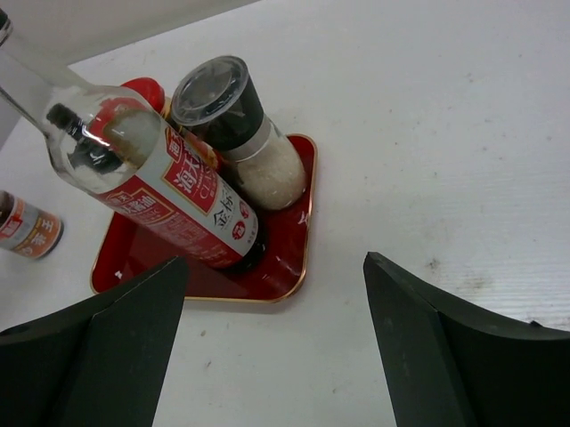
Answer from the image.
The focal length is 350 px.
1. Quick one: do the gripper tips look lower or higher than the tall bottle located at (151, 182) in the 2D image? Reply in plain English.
The gripper tips are lower in the 2D image.
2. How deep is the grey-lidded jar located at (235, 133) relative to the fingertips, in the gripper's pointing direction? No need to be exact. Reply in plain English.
To be level with the grey-lidded jar located at (235, 133), the gripper must still advance 12 cm.
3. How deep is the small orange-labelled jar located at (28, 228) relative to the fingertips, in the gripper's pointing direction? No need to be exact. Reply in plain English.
To be level with the small orange-labelled jar located at (28, 228), the gripper must still advance 17 cm.
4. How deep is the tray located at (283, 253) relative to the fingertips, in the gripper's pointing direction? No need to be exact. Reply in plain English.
To be level with the tray located at (283, 253), the gripper must still advance 9 cm.
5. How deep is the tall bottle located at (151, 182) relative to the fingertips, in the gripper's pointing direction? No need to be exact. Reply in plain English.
To be level with the tall bottle located at (151, 182), the gripper must still advance 6 cm.
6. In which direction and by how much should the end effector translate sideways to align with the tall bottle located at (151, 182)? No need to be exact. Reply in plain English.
Measured sideways from the fingers, the position of the tall bottle located at (151, 182) is 7 cm left.
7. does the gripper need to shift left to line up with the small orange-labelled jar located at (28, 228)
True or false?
True
